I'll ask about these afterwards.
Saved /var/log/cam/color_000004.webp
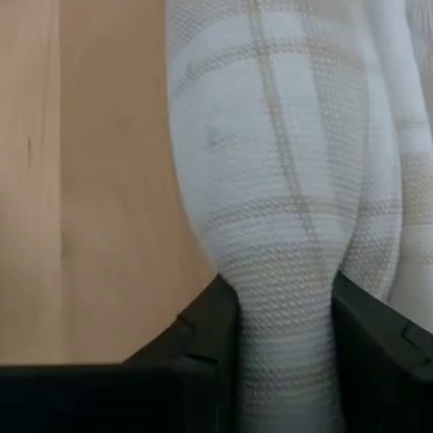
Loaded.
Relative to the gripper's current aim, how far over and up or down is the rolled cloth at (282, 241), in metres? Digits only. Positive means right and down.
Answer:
-0.003, -0.021
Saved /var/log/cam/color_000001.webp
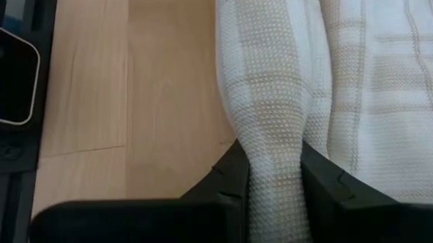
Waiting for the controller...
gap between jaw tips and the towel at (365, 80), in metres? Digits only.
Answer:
0.052
